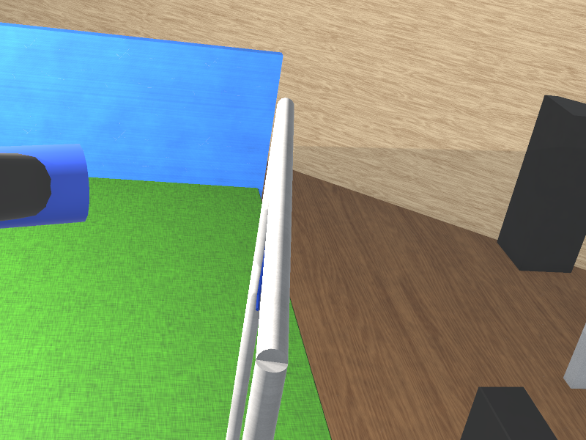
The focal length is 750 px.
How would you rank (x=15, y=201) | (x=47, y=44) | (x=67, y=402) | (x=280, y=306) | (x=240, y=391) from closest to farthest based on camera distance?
(x=280, y=306) < (x=15, y=201) < (x=240, y=391) < (x=67, y=402) < (x=47, y=44)

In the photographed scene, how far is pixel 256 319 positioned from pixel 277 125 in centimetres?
24.9

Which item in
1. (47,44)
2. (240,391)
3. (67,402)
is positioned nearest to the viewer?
(240,391)

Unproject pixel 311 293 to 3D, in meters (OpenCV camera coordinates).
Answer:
(0.073, 0.288, 2.933)

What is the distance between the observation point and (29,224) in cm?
64.5

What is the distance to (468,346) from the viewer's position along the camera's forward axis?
9.134 ft

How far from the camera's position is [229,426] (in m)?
0.870

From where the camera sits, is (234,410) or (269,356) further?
(234,410)

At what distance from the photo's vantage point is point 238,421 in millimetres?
864

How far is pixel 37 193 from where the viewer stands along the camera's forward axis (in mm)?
609

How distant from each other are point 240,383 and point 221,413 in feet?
0.589

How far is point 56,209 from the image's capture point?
2.097ft

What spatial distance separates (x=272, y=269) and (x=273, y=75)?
1127 mm

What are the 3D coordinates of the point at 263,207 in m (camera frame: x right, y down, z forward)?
(-0.029, -0.012, 0.738)

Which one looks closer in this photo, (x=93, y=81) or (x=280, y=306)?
(x=280, y=306)

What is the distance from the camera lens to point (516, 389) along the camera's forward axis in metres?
2.227

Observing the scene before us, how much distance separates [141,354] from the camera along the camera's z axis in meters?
1.077

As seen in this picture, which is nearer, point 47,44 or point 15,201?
point 15,201

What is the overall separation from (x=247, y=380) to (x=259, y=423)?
18.73 inches

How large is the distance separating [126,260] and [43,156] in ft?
2.193

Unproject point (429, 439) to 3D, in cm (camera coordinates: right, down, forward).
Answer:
(42.1, 67.6, 231.3)

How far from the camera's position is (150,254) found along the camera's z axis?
1316 mm

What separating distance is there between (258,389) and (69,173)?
346 millimetres
